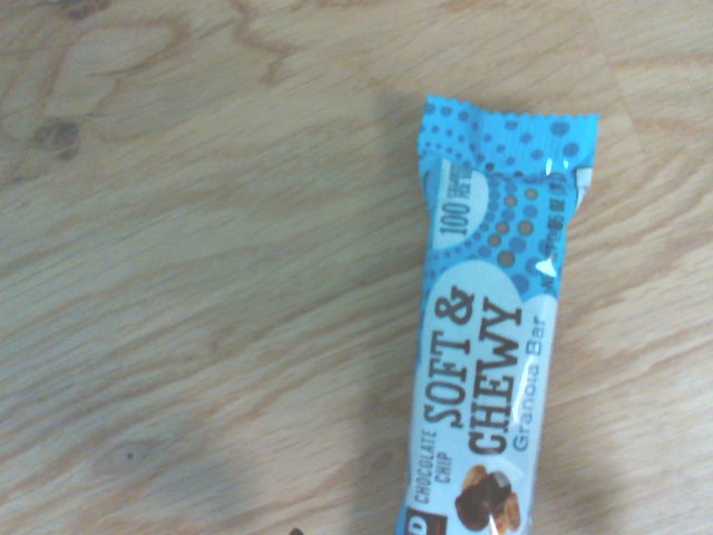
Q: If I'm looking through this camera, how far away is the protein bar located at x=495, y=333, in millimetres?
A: approx. 147 mm
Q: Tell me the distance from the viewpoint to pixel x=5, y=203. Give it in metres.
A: approx. 0.172 m
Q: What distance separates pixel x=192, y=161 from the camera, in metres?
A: approx. 0.171 m
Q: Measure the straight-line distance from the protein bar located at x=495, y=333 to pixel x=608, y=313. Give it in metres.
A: approx. 0.035 m
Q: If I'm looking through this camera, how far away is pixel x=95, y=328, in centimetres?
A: approx. 16.9 cm
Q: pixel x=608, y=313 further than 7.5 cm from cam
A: yes
